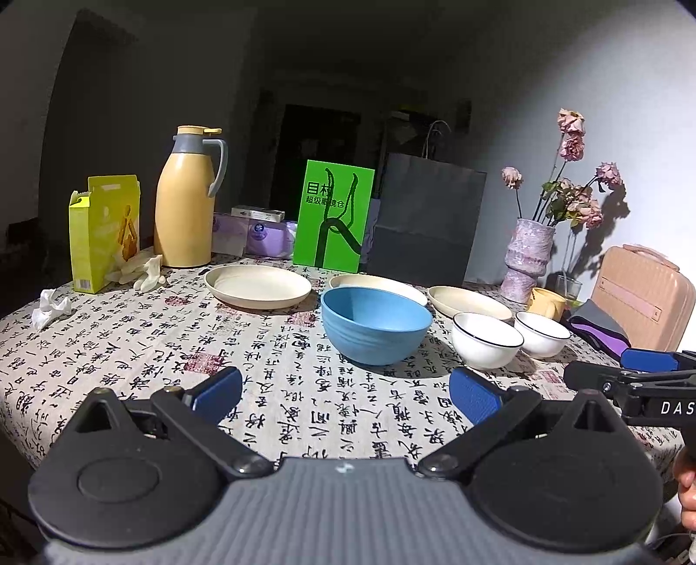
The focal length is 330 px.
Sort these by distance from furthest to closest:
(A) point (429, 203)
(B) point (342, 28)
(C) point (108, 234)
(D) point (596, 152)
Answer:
1. (B) point (342, 28)
2. (D) point (596, 152)
3. (A) point (429, 203)
4. (C) point (108, 234)

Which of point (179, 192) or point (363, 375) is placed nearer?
point (363, 375)

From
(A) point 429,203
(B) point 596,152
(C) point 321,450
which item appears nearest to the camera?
(C) point 321,450

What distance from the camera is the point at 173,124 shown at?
2.526 m

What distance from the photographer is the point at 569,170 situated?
1079 millimetres

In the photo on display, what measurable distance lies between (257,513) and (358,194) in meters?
0.809

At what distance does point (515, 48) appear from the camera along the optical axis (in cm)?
145.0

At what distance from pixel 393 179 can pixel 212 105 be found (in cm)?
265.2

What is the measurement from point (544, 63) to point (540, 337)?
1.621 meters

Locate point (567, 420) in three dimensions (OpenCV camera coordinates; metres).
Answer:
(0.059, 0.035, 0.067)

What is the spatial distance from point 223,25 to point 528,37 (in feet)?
9.001

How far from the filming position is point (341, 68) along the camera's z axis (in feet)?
12.977

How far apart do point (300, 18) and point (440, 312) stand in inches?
146.58

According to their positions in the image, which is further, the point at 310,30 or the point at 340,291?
the point at 310,30

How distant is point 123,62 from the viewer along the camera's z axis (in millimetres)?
2168

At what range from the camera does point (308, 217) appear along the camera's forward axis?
2.687 ft

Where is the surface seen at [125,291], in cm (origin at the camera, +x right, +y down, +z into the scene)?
(-39.3, 0.4, 48.3)

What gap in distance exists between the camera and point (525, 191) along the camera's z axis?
1459 mm

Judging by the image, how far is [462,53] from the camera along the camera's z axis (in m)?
2.381

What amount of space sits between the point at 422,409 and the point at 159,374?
30.0 centimetres

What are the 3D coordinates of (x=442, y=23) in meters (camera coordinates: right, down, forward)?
(0.891, -2.479, 2.167)

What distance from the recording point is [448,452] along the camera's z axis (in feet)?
0.209

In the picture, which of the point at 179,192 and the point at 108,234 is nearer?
the point at 108,234
